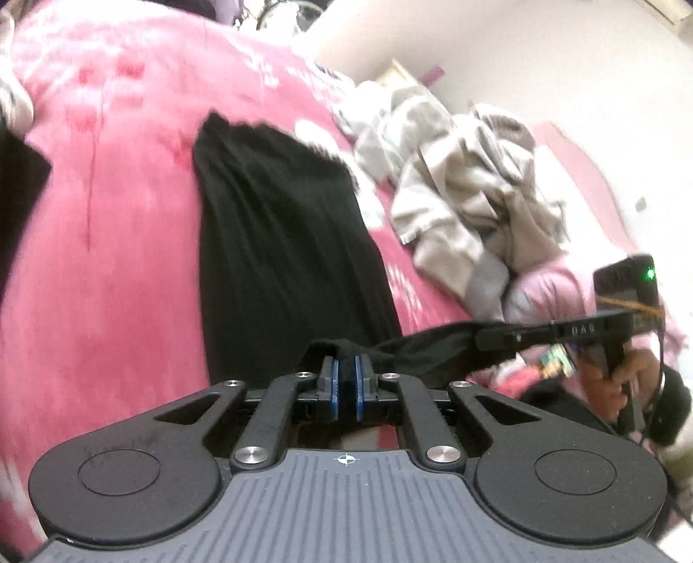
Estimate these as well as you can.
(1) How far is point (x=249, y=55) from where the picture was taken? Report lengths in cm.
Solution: roughly 51.9 cm
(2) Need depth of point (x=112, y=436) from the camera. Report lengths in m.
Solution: roughly 0.058 m
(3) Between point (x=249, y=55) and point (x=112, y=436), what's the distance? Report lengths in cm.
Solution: roughly 69.7 cm
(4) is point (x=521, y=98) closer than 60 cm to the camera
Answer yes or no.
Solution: no
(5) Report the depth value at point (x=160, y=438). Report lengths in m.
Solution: roughly 0.062 m
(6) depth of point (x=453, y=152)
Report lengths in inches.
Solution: roughly 23.6 in
